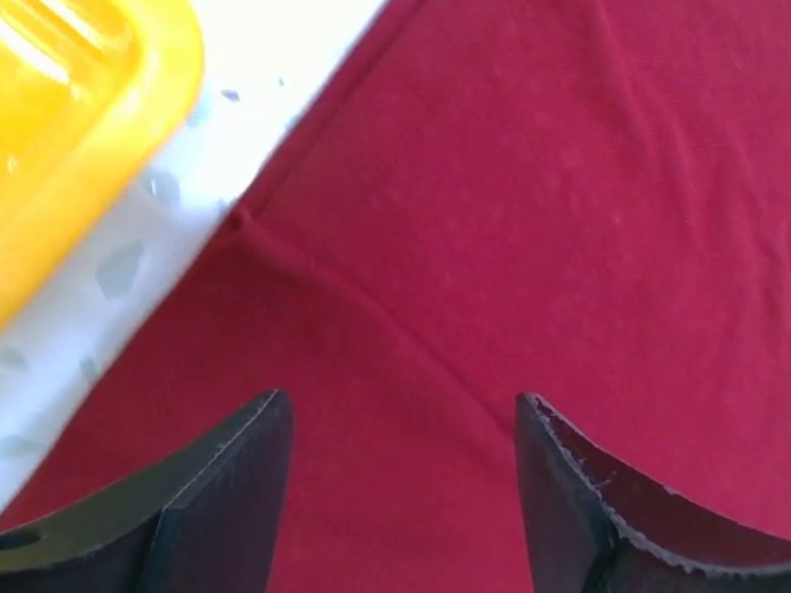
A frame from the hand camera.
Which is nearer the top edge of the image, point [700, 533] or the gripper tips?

the gripper tips

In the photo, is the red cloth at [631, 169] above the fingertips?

yes

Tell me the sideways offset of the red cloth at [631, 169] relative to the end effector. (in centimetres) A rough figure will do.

8 to the right

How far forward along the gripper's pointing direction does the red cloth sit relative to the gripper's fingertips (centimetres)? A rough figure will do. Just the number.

12

